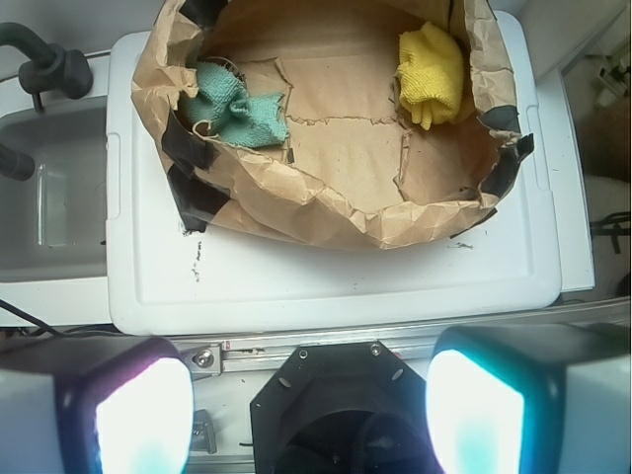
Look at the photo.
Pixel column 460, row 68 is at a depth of 23.8 centimetres.
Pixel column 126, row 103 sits 29.5 centimetres from the camera.
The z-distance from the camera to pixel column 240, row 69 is 29.1 centimetres.
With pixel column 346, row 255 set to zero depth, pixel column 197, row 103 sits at -3.9 centimetres.
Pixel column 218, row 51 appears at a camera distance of 28.5 centimetres.
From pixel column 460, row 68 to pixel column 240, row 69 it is 18.6 centimetres.
